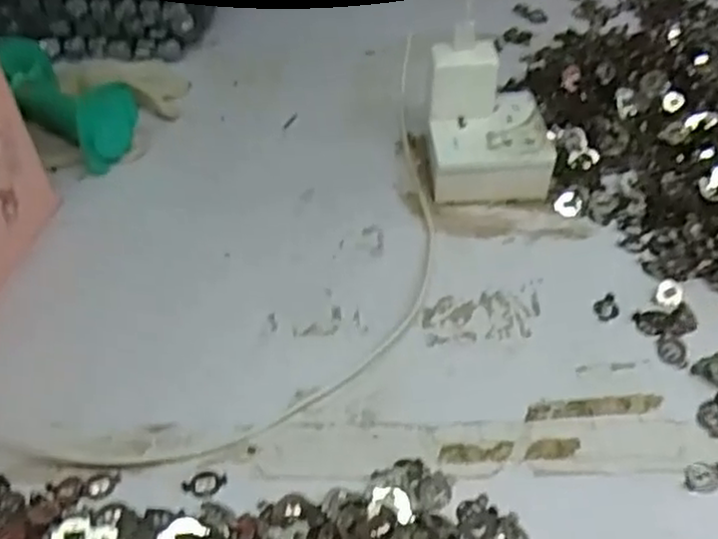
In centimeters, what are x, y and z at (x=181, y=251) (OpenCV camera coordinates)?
(-12.5, -1.3, 50.8)

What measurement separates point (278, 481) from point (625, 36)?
569mm

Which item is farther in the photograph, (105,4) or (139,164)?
(105,4)

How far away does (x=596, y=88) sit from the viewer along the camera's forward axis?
0.63 metres

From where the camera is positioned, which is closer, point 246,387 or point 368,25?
point 246,387

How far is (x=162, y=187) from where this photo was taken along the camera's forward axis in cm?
56.6

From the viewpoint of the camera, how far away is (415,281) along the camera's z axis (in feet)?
1.60

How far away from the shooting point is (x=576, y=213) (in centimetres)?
53.5

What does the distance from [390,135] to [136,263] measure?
0.24 metres

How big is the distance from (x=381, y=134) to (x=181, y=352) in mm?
267

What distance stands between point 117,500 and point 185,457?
0.135 feet

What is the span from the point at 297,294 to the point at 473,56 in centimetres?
21.8

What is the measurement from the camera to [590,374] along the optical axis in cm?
43.2

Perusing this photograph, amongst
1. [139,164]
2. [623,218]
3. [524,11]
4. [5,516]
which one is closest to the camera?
[5,516]

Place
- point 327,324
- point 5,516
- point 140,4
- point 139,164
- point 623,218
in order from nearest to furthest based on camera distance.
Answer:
1. point 5,516
2. point 327,324
3. point 623,218
4. point 139,164
5. point 140,4

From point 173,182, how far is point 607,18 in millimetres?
482

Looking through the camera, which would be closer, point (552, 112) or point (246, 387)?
point (246, 387)

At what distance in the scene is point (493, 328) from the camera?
460mm

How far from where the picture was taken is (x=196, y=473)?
0.39 metres

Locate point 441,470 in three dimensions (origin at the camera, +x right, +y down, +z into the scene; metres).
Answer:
(0.044, 0.108, 0.387)

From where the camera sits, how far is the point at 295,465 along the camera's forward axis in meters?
0.39

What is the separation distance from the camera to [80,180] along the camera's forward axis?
573 mm

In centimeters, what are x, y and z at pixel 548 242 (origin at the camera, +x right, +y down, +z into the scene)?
(13.6, -2.0, 51.5)
